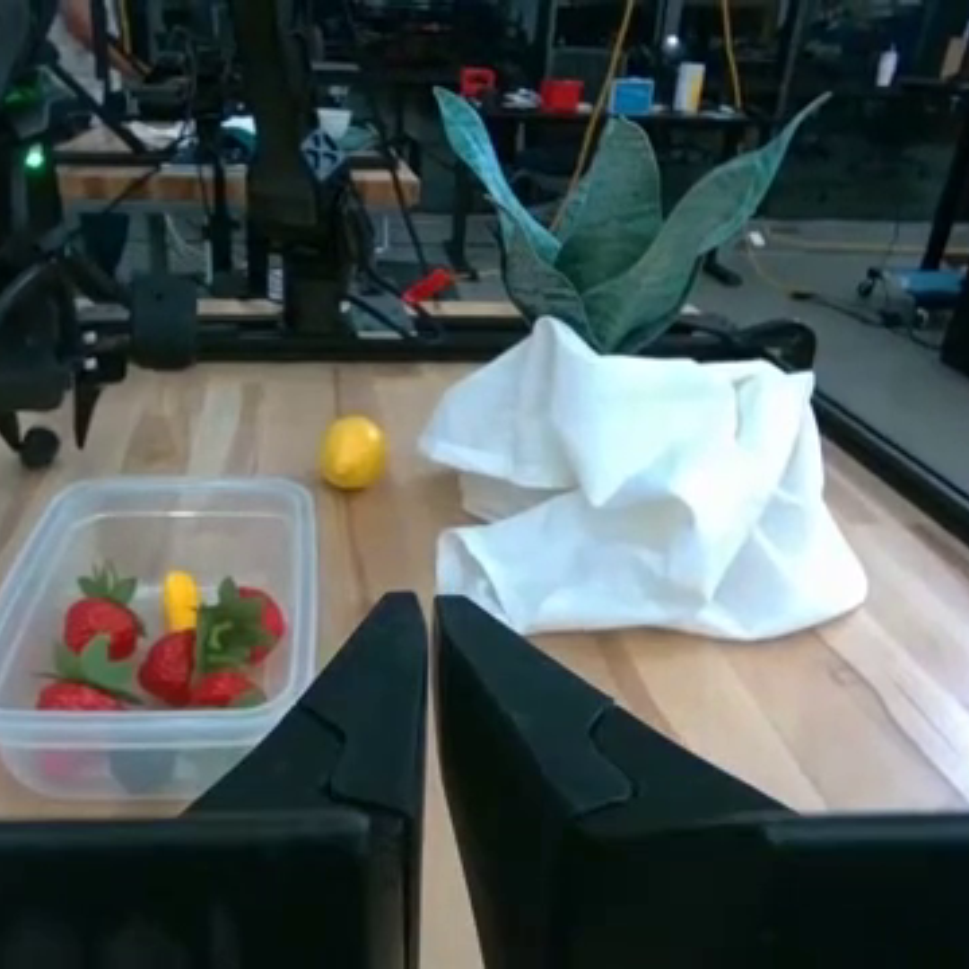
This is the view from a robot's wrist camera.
the on-screen vertical direction for getting the red strawberry at (168,668) to the yellow lemon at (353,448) is up
Along the camera's depth axis, the red strawberry at (168,668) relative to the yellow lemon is closer.
For the red strawberry at (168,668) versus the white cloth at (641,461) in the camera frame, the vertical direction is down.
In this photo, the way the white cloth at (641,461) must go, left or right, to reach the yellow lemon is left.
In this picture, the yellow lemon is positioned, with respect to the red strawberry at (168,668), to the right.
